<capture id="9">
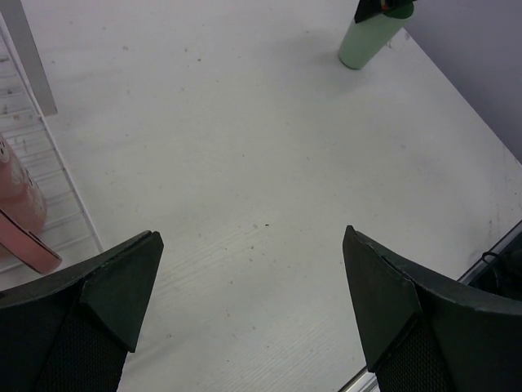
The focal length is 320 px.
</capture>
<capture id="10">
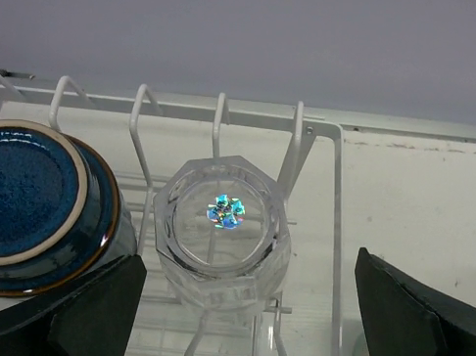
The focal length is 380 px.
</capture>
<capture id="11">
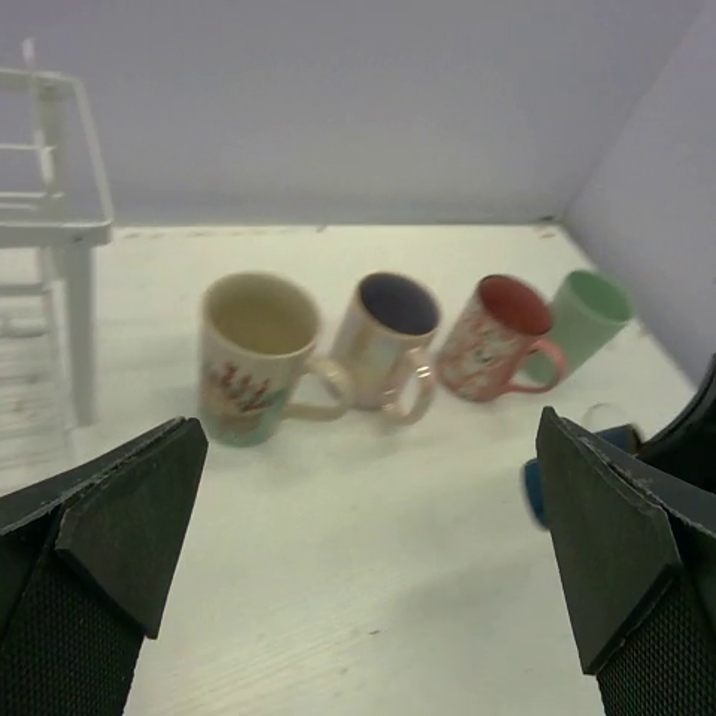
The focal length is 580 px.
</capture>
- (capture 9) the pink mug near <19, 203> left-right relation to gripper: left
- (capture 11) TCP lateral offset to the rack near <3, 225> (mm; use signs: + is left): 181
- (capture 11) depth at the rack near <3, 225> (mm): 278
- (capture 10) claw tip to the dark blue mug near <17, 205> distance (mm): 82
